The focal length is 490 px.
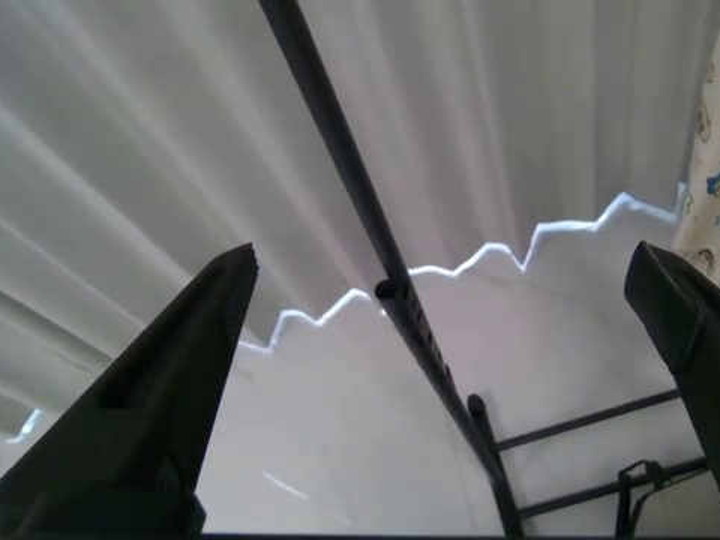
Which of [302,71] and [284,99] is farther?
[284,99]

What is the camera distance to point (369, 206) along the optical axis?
0.39 meters

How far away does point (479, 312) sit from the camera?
4.093 ft

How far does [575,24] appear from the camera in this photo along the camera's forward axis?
0.90 metres

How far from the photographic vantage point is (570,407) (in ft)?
3.40

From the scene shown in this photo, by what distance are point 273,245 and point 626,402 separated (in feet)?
2.90

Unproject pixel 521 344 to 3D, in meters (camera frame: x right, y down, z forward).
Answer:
(0.398, 0.183, 1.162)

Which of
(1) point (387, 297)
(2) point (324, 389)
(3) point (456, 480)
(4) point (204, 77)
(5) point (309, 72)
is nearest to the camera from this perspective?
(5) point (309, 72)

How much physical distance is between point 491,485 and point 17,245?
1.09m

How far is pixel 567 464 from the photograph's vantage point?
3.206 ft

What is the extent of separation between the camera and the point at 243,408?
51.83 inches

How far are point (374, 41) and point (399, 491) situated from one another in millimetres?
931

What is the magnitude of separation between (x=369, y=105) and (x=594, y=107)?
499 mm

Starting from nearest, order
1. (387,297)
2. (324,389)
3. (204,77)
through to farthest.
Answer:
1. (387,297)
2. (204,77)
3. (324,389)

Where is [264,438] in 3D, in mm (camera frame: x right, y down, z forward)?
(-237, 427, 1248)

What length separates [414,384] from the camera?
119.7 cm

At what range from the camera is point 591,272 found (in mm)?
1201

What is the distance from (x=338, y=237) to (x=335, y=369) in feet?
1.15

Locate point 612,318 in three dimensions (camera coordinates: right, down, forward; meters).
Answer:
(0.611, 0.118, 1.117)

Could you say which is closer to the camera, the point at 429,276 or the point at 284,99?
the point at 284,99

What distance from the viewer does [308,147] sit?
1.03 m

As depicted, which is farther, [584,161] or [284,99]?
[584,161]

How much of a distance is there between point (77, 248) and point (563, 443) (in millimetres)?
1109
